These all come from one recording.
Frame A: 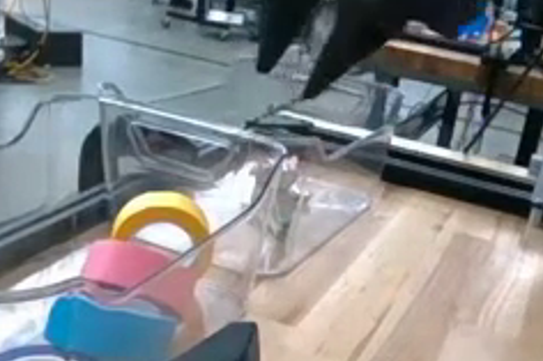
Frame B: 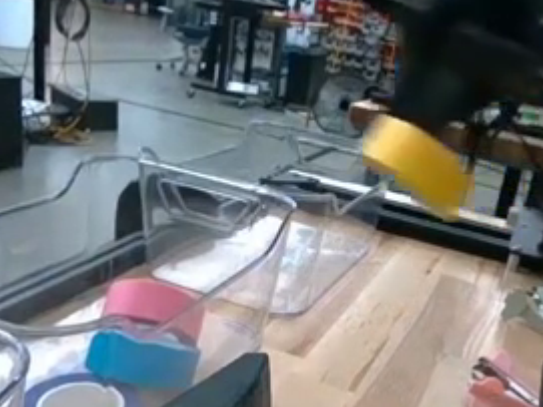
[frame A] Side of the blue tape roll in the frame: left.
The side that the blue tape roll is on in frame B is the left.
